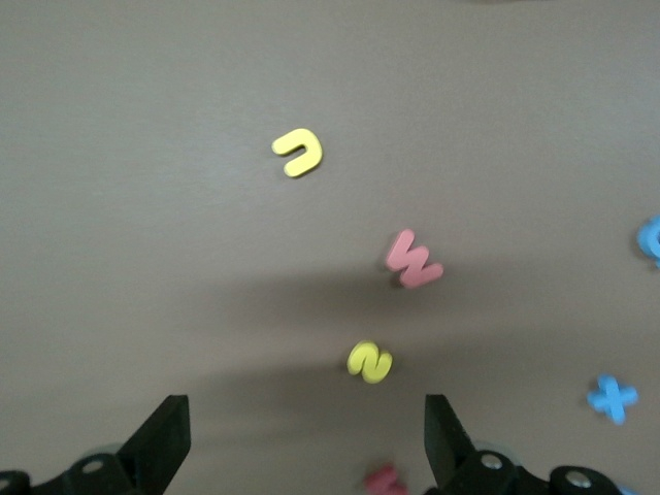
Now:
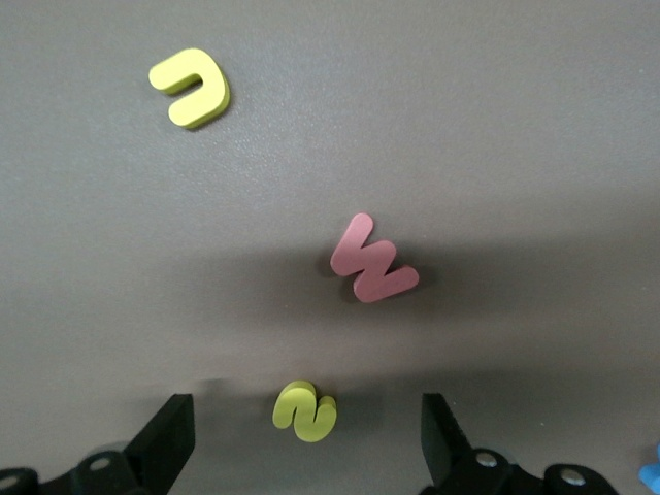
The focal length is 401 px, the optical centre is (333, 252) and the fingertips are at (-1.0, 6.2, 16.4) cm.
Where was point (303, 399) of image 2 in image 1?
[369, 351]
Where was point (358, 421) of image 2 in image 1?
[405, 367]
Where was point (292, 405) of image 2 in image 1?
[362, 356]
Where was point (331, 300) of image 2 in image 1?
[384, 287]
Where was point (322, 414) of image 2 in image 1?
[382, 361]
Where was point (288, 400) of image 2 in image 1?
[359, 353]
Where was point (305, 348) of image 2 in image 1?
[368, 319]
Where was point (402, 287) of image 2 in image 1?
[433, 276]
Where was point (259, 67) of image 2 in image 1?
[341, 138]
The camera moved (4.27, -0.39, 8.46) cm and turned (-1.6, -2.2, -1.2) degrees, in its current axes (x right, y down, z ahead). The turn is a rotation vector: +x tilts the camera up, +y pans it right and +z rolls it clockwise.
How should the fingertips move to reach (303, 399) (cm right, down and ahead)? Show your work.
In image 1: (369, 351)
Lens distortion: small
Without the rotation = (369, 351) rotated by (1.6, 2.2, 1.2) degrees = (382, 340)
Disparity in x = 382 − 303 = 79 px
Pixels from centre = 382 − 333 = 49 px
Depth = (focal length × move right − pixels from centre × move ahead) / disparity = (401 × 4.27 − 49 × 8.46) / 79 = (1712.27 − 414.54) / 79 = 1297.73 / 79 = 16.4 cm
Right of the camera = (x − centre x) × depth / focal length = (303 − 333) × 16.4 / 401 = -1.2 cm
Down from the camera = (y − centre y) × depth / focal length = (399 − 252) × 16.4 / 401 = 6.0 cm
From the fingertips = (right, down, depth) − fingertips = (-1.2, 6.0, 16.4) − (-1.0, 6.2, 16.4) = (-0.2, -0.2, 0.0) cm
Between the fingers? yes
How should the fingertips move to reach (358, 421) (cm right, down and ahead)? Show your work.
In image 1: (405, 367)
Lens distortion: small
Without the rotation = (405, 367) rotated by (1.6, 2.2, 1.2) degrees = (418, 357)
Disparity in y = 357 − 421 = -64 px
Pixels from centre = 357 − 252 = 105 px
Depth = (focal length × move down − pixels from centre × move ahead) / disparity = (401 × (-0.39) − 105 × 8.46) / (-64) = (-156.39 − 888.3) / (-64) = -1044.69 / (-64) = 16.3 cm
Right of the camera = (x − centre x) × depth / focal length = (358 − 333) × 16.3 / 401 = 1.0 cm
Down from the camera = (y − centre y) × depth / focal length = (421 − 252) × 16.3 / 401 = 6.9 cm
From the fingertips = (right, down, depth) − fingertips = (1.0, 6.9, 16.3) − (-1.0, 6.2, 16.4) = (2.0, 0.7, -0.1) cm
Between the fingers? maybe
